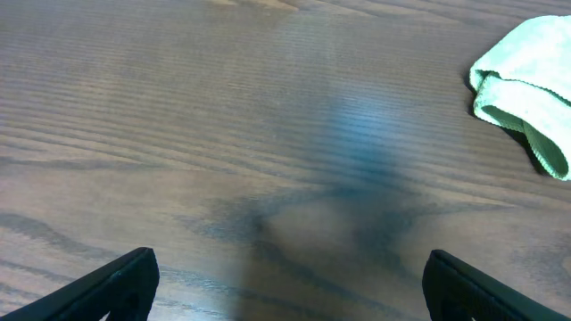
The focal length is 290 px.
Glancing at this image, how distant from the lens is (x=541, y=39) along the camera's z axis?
0.794 feet

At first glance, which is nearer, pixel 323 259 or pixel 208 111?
pixel 323 259

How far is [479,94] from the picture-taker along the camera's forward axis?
0.225m

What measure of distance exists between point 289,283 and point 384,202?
8.5 centimetres

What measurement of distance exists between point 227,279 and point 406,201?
132mm

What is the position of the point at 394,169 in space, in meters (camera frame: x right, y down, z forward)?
(0.079, 0.007, 0.214)

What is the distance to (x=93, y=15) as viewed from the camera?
286 millimetres

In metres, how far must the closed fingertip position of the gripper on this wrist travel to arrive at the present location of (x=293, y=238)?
0.100

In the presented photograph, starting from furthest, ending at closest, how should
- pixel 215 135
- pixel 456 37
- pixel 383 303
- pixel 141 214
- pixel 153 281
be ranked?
pixel 456 37 → pixel 215 135 → pixel 141 214 → pixel 383 303 → pixel 153 281

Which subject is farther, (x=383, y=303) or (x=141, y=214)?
(x=141, y=214)

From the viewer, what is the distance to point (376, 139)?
0.224m

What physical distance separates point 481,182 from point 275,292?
165 millimetres

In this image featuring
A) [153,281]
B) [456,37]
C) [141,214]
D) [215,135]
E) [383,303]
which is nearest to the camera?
[153,281]

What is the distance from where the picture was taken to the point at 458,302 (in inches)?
3.03

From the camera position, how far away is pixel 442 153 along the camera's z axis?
0.717ft

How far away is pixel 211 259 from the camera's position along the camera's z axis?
0.619 feet

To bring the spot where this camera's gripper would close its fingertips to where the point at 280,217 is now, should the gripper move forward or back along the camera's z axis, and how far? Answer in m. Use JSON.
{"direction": "forward", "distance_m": 0.105}

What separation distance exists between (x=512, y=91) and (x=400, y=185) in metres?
0.110

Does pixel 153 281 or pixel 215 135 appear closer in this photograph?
pixel 153 281

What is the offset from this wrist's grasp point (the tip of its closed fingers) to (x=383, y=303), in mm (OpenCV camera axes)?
(59, 54, 81)

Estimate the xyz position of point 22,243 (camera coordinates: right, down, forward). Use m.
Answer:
(-0.179, 0.056, 0.194)

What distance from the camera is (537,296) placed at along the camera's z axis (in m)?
0.177

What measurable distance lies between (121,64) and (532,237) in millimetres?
349

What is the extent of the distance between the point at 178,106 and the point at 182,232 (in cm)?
10.4

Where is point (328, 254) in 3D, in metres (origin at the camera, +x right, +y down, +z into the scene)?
(0.027, 0.061, 0.189)

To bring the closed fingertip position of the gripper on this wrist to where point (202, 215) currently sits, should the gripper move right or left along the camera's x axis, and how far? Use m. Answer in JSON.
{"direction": "left", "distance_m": 0.059}

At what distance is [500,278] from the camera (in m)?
0.182
